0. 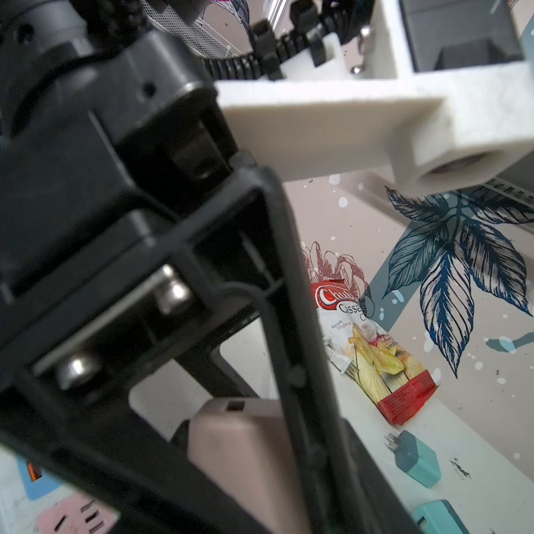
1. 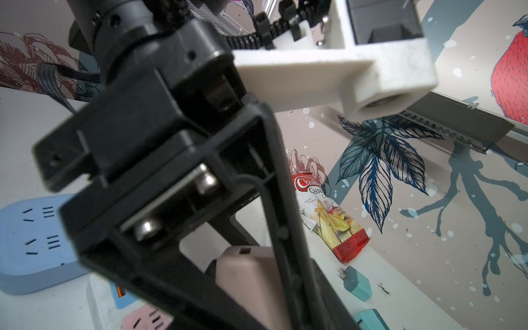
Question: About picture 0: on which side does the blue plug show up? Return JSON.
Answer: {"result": "right"}

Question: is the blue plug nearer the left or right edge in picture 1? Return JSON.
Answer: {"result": "right"}

